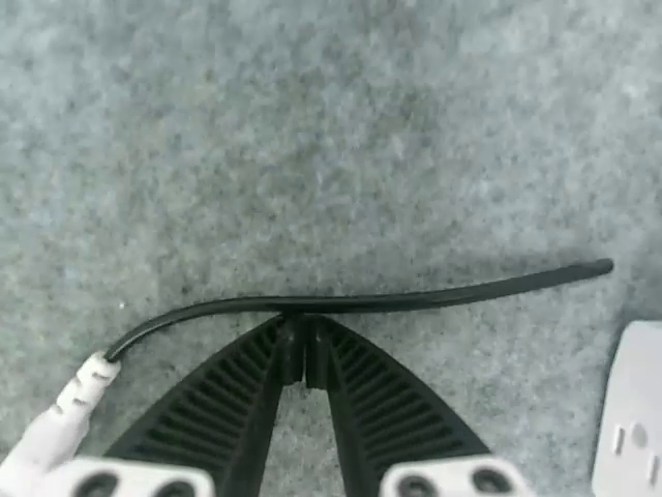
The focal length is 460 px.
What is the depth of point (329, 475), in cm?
12.6
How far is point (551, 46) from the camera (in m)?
0.112
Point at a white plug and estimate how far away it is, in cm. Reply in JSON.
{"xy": [52, 439], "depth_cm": 10.9}
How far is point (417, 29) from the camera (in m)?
0.112
